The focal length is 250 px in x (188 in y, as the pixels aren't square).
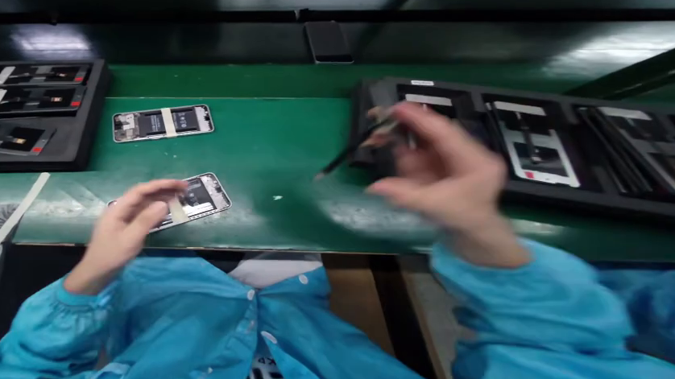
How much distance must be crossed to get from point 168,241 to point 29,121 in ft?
1.16

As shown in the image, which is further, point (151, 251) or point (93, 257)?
point (151, 251)

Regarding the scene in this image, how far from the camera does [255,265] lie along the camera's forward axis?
529 mm

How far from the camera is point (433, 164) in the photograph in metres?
0.27

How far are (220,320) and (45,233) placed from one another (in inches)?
11.32

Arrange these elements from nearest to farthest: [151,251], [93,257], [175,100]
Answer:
1. [93,257]
2. [175,100]
3. [151,251]

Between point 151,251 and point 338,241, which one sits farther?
point 151,251

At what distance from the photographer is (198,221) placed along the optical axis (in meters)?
0.33

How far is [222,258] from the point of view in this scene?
586 millimetres

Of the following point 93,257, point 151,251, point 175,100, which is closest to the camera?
point 93,257

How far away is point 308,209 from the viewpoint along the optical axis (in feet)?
1.34

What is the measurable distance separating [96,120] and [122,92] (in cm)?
9.7

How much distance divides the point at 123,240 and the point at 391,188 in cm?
23.2

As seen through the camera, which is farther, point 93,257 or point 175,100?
point 175,100

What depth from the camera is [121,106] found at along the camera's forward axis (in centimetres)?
31.1

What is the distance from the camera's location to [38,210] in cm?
22.8

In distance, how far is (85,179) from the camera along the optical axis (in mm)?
270

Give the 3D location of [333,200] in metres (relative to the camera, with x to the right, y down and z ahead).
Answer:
(-0.006, 0.022, 0.423)

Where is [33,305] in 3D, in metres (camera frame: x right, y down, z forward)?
(-0.293, 0.180, 0.180)

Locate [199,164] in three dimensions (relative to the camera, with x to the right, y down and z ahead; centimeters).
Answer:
(-18.9, -4.3, 35.0)

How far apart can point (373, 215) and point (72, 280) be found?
396 millimetres

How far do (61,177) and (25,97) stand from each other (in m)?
0.20

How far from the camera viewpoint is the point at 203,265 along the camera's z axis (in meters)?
0.48
